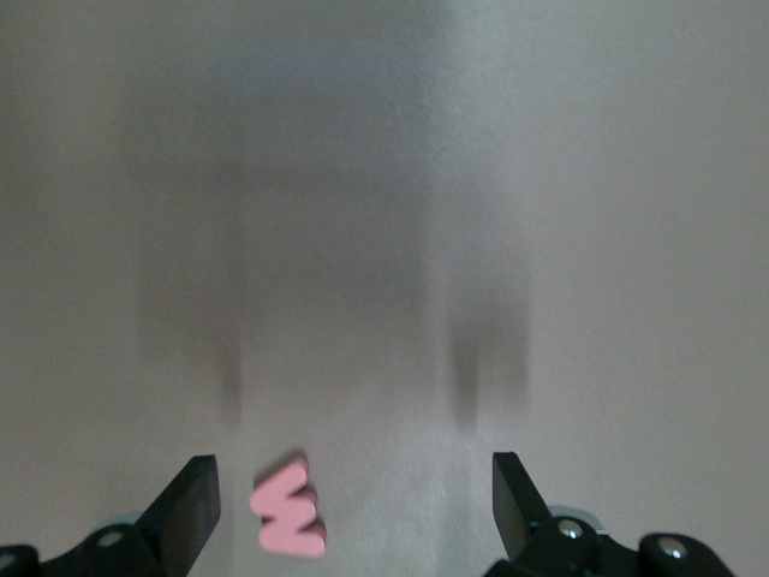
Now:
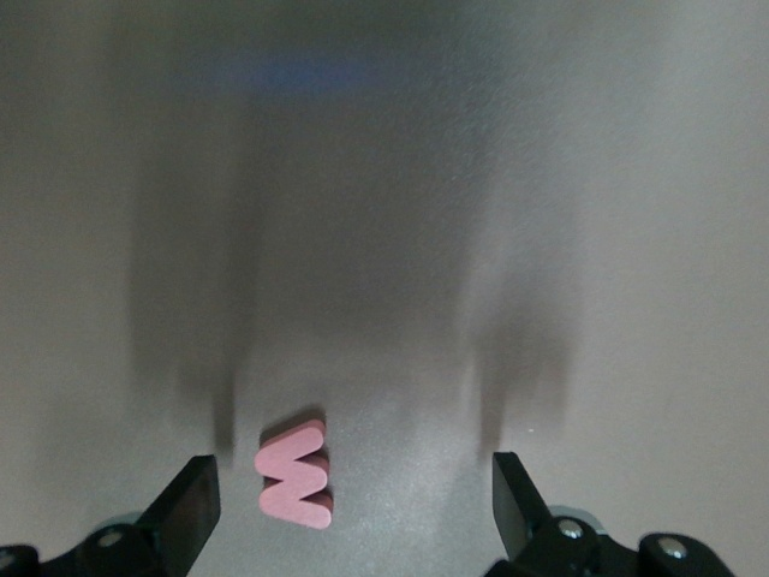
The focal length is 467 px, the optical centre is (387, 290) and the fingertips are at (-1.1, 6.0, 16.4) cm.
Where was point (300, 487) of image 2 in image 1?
[294, 522]
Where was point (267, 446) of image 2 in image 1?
[260, 489]
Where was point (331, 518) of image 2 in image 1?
[325, 547]
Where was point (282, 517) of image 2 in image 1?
[282, 552]
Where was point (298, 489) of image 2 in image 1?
[292, 525]
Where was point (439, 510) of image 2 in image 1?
[424, 520]
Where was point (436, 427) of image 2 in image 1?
[417, 432]
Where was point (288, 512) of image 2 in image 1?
[286, 547]
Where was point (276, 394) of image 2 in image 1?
[264, 440]
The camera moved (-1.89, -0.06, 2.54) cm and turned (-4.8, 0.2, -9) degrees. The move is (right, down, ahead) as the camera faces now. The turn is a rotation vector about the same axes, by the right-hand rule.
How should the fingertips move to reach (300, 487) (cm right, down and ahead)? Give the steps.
Match in image 1: (294, 522)
Lens distortion: small
Without the rotation = (294, 522) rotated by (4.8, -0.2, 9) degrees = (265, 459)
Shift in x = 265 - 300 = -35 px
Pixels from centre = 265 - 387 = -122 px
Depth = (focal length × move right - pixels from centre × move ahead) / shift = (467 × (-1.89) - (-122) × 2.54) / (-35) = (-882.63 - (-309.88)) / (-35) = -572.75 / (-35) = 16.4 cm
Right of the camera = (x - centre x) × depth / focal length = (300 - 387) × 16.4 / 467 = -3.1 cm
Down from the camera = (y - centre y) × depth / focal length = (487 - 290) × 16.4 / 467 = 6.9 cm
Offset = (right, down, depth) - fingertips = (-3.1, 6.9, 16.4) - (-1.1, 6.0, 16.4) = (-2.0, 0.9, 0.0) cm
Between the fingers? yes
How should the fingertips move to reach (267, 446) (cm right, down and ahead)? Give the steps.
Match in image 1: (260, 489)
Lens distortion: small
Without the rotation = (260, 489) rotated by (4.8, -0.2, 9) degrees = (236, 423)
Shift in x = 236 - 267 = -31 px
Pixels from centre = 236 - 387 = -151 px
Depth = (focal length × move right - pixels from centre × move ahead) / shift = (467 × (-1.89) - (-151) × 2.54) / (-31) = (-882.63 - (-383.54)) / (-31) = -499.09 / (-31) = 16.1 cm
Right of the camera = (x - centre x) × depth / focal length = (267 - 387) × 16.1 / 467 = -4.1 cm
Down from the camera = (y - centre y) × depth / focal length = (446 - 290) × 16.1 / 467 = 5.4 cm
Offset = (right, down, depth) - fingertips = (-4.1, 5.4, 16.1) - (-1.1, 6.0, 16.4) = (-3.0, -0.6, -0.3) cm
Between the fingers? maybe
